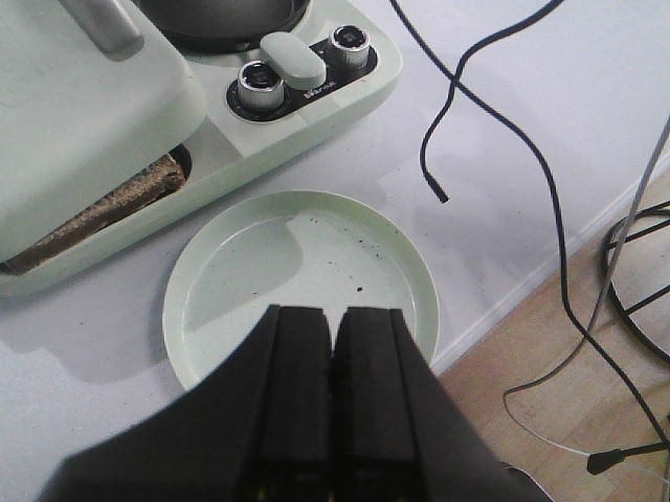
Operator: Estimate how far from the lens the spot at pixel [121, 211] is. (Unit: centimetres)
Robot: Somewhere near 31.4cm.
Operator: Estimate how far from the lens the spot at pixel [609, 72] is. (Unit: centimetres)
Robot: Somewhere near 54.2cm.
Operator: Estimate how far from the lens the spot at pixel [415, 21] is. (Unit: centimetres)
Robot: Somewhere near 54.9cm.
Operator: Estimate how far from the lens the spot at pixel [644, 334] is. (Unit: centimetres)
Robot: Somewhere near 126.8cm.
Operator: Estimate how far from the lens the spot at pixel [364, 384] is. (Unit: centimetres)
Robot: Somewhere near 8.5cm.
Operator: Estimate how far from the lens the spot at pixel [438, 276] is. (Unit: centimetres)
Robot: Somewhere near 39.3cm.
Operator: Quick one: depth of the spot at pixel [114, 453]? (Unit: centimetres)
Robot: Close to 6.5cm.
